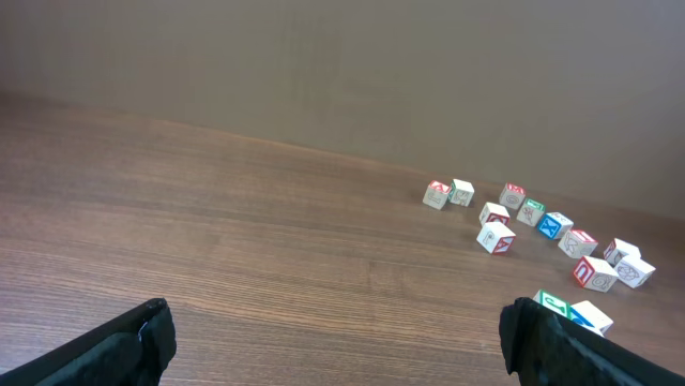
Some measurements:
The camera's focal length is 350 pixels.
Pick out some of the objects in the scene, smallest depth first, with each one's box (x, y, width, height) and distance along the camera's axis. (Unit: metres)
white letter cube: [572, 300, 41, 33]; 0.349 m
white letter cube: [573, 256, 46, 37]; 0.422 m
white letter cube: [476, 222, 40, 32]; 0.444 m
white letter cube: [615, 255, 40, 33]; 0.450 m
white letter cube: [559, 229, 39, 29]; 0.477 m
white letter cube: [604, 238, 37, 28]; 0.482 m
white letter cube: [480, 203, 29, 22]; 0.495 m
white letter cube: [423, 180, 28, 30]; 0.518 m
white letter cube: [537, 212, 37, 27]; 0.519 m
white letter cube: [517, 198, 29, 28]; 0.540 m
white letter cube: [448, 179, 26, 28]; 0.541 m
white letter cube: [499, 183, 27, 27]; 0.579 m

